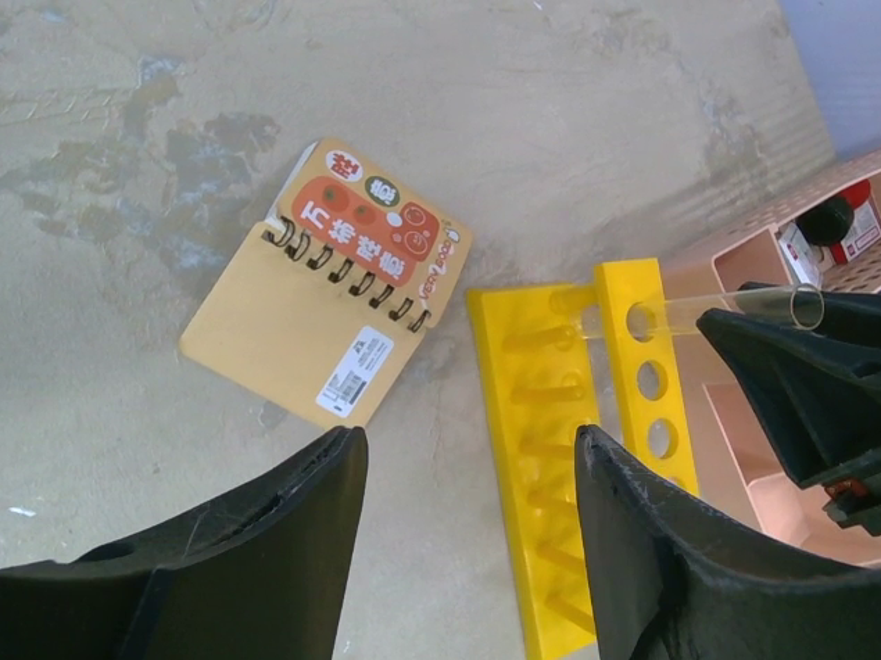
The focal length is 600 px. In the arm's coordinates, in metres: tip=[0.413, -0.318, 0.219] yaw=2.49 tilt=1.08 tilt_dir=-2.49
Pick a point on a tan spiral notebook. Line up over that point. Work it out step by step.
Tan spiral notebook: at (317, 315)
Where the gripper would land: (314, 443)
Gap right in the image ≈ -0.007 m
Gap up in the image ≈ 0.065 m
Image right, in the arm's axes = (cos(yaw), sin(yaw)) = (cos(2.49), sin(2.49)) = (-0.795, 0.606)
Image up, in the arm's axes = (-sin(yaw), cos(yaw)) = (-0.606, -0.795)
Move = gap right × image right + gap up × image up = -0.007 × (-0.795, 0.606) + 0.065 × (-0.606, -0.795) = (-0.034, -0.056) m
Goal = tip + move = (0.413, -0.318) + (-0.034, -0.056) = (0.379, -0.374) m
Length of the move = √((-0.034)² + (-0.056)²) = 0.066 m
Already lined up (within 0.02 m)? 0.066 ≥ 0.02, so no
